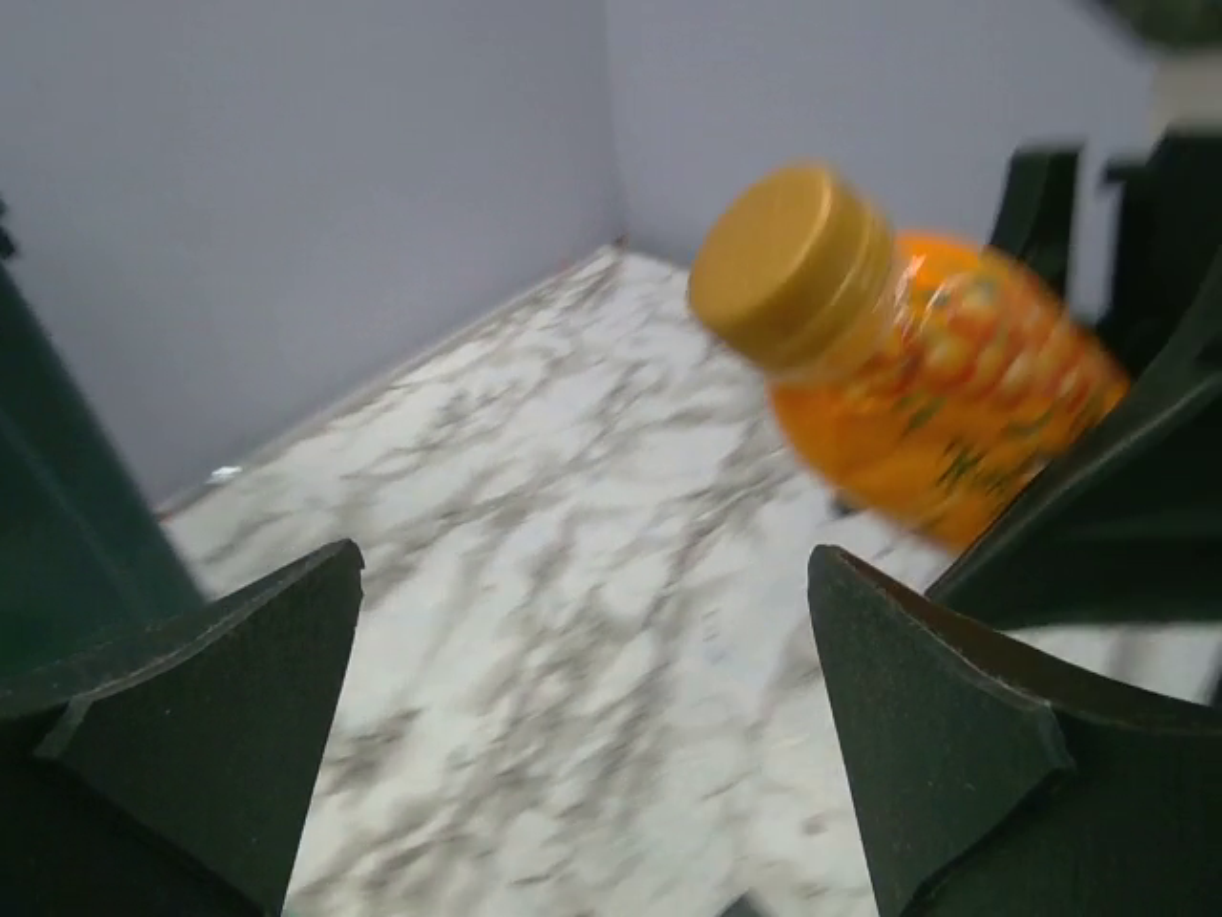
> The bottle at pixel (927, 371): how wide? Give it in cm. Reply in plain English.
To fit around the bottle at pixel (927, 371), the fingers should spread 5.7 cm.
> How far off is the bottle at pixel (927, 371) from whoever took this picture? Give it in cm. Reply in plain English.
The estimated depth of the bottle at pixel (927, 371) from the camera is 14.9 cm.
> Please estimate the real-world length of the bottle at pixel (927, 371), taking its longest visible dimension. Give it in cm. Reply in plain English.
At full length, the bottle at pixel (927, 371) measures close to 8.9 cm.
